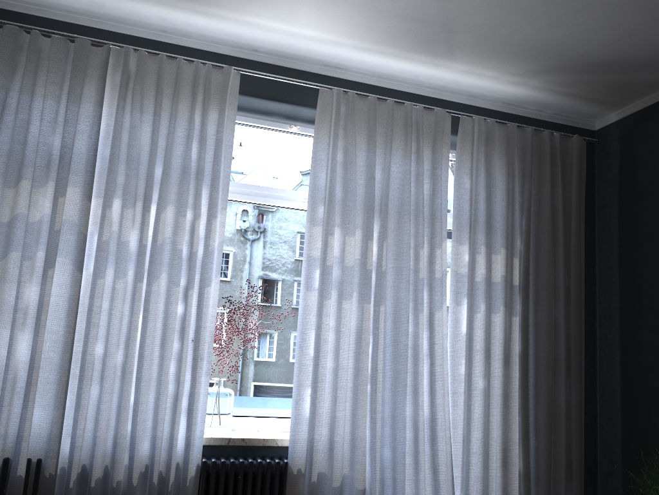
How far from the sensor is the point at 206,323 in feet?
9.33

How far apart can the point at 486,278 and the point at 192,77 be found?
2003 mm

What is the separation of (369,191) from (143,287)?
131 cm

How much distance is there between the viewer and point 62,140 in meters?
2.77

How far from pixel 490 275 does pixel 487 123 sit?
947 mm

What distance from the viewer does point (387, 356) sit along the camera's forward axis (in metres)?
3.13

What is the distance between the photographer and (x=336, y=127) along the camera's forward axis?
3176 millimetres

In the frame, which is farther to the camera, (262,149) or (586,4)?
(262,149)

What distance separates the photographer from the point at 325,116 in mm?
3217

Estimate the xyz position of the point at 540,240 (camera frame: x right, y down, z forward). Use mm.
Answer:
(1302, -102, 3515)

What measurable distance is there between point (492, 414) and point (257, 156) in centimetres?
204

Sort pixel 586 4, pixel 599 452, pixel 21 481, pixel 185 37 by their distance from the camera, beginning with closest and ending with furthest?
1. pixel 21 481
2. pixel 586 4
3. pixel 185 37
4. pixel 599 452

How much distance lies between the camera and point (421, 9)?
282 centimetres

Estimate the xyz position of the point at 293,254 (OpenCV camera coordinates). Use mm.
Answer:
(-216, -14, 3458)

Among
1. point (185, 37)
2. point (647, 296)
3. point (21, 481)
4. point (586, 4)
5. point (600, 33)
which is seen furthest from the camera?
point (647, 296)

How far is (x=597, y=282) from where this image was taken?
3819 millimetres

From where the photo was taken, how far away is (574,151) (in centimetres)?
365

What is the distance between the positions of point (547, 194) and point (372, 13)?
1.56 metres

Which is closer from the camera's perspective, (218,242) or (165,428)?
(165,428)

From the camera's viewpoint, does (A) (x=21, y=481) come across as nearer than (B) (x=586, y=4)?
Yes

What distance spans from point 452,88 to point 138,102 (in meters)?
1.92

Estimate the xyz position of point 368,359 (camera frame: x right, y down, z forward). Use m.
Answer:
(0.21, 0.55, 3.05)

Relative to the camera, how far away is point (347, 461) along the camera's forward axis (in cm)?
299
